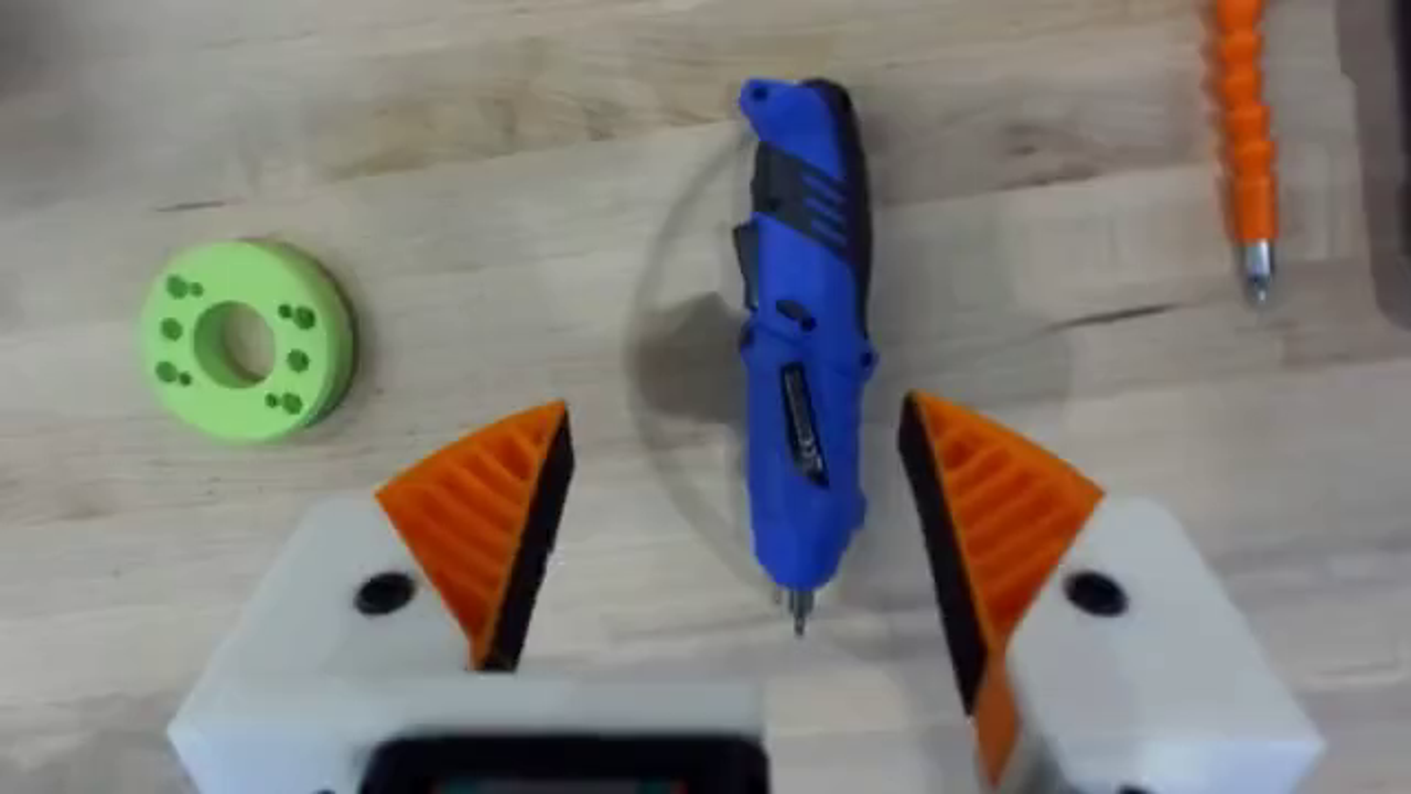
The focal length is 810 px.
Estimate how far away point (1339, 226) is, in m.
0.340
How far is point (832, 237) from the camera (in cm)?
31.4
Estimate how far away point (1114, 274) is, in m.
0.348
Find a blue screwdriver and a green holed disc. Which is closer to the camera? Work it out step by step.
Blue screwdriver: at (805, 232), depth ≈ 31.3 cm
Green holed disc: at (223, 276), depth ≈ 34.7 cm
Compare the depths: 31.3 < 34.7
Closer: blue screwdriver
